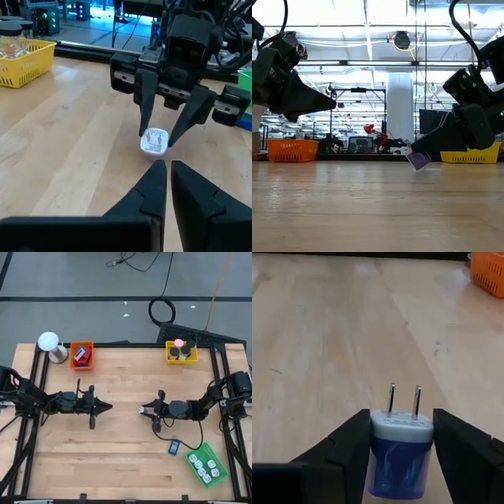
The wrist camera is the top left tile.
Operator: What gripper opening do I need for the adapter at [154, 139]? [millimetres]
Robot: 30 millimetres.
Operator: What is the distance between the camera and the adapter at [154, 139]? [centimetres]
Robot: 24.9 centimetres.
